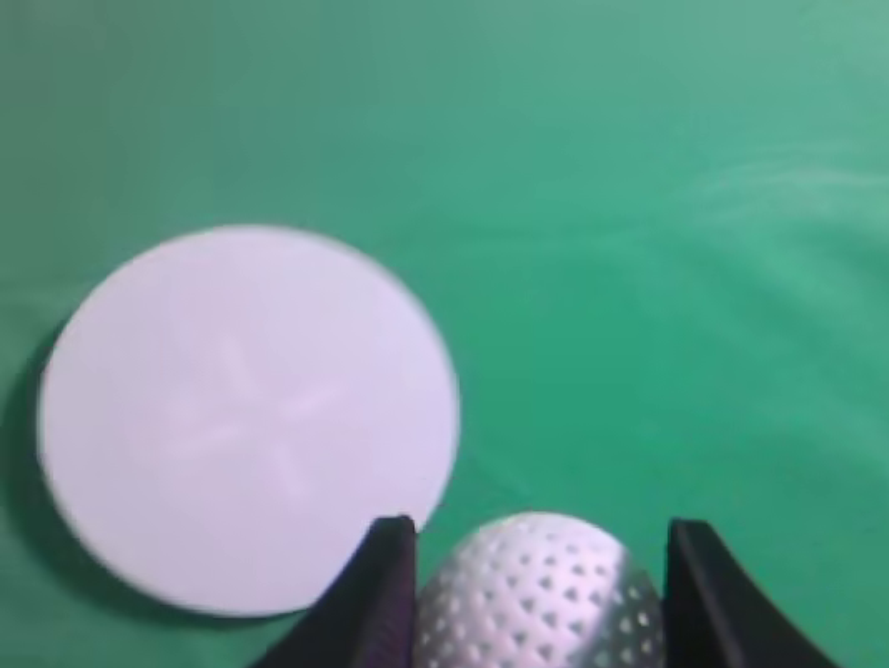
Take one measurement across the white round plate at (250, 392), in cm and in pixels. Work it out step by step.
True span ≈ 12.3 cm
Opposite edges: (75, 534), (413, 297)
Apparent span = √((413 - 75)² + (534 - 297)²) = 413 px
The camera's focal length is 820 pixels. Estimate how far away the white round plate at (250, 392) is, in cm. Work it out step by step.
Depth = focal length · true span / apparent span = 820 · 12.3 / 413 = 24.4 cm
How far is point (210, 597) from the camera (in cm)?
25.3
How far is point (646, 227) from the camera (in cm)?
27.7
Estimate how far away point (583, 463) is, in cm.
27.3
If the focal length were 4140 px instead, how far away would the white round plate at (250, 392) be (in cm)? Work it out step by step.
Depth = focal length · true span / apparent span = 4140 · 12.3 / 413 = 123.3 cm
